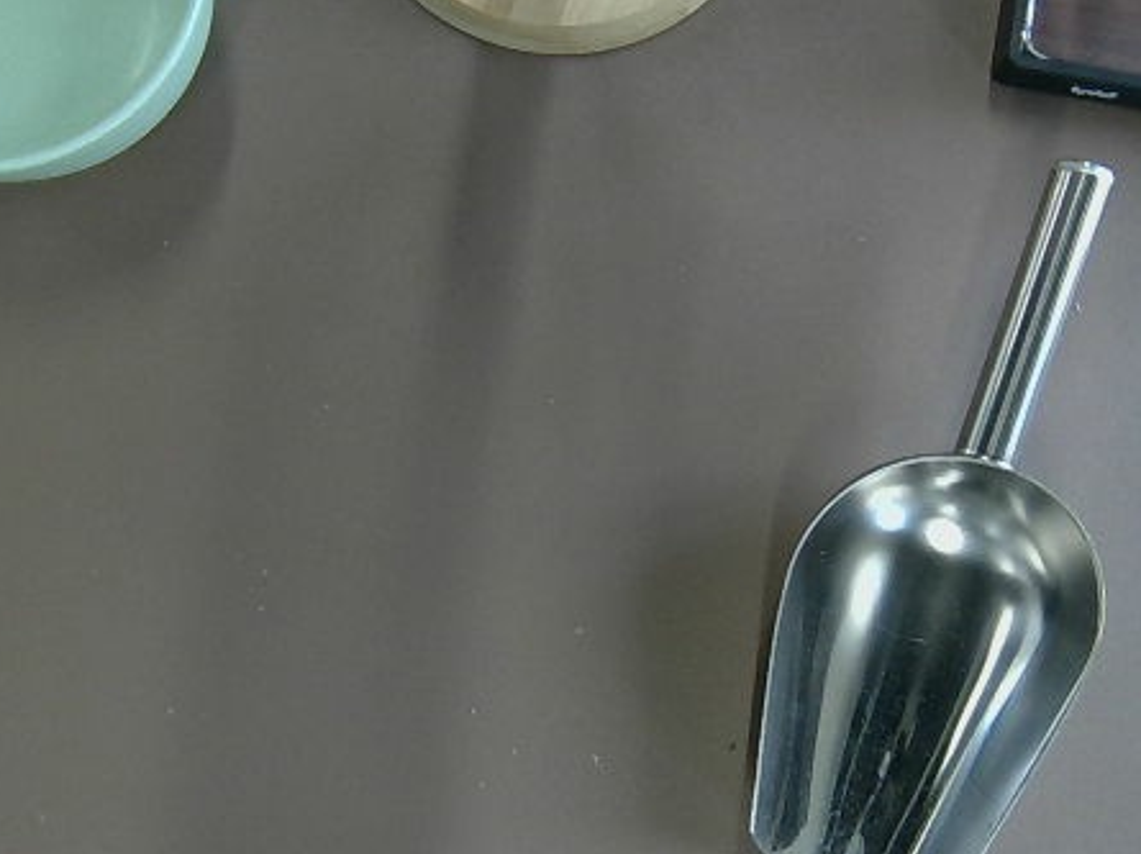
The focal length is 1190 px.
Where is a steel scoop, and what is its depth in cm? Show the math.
Location: (942, 601)
Opposite edges: (861, 480), (1101, 589)
Span in the image = sqrt((1101 - 861)^2 + (589 - 480)^2) = 264 px
Actual span: about 8.0 cm
Depth = focal length * actual span / span in the image = 1190 * 8.0 / 264 = 36.1 cm
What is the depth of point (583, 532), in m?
0.398
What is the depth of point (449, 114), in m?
0.406
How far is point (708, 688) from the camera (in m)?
0.396
